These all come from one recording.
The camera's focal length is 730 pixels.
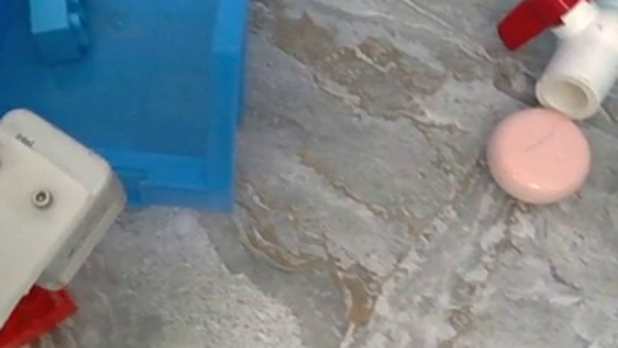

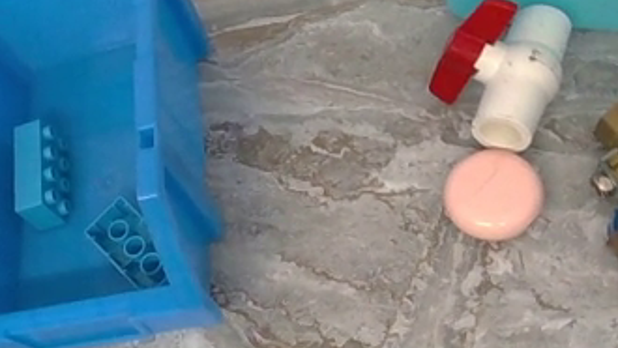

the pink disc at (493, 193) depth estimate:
37 cm
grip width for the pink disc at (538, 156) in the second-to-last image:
5 cm
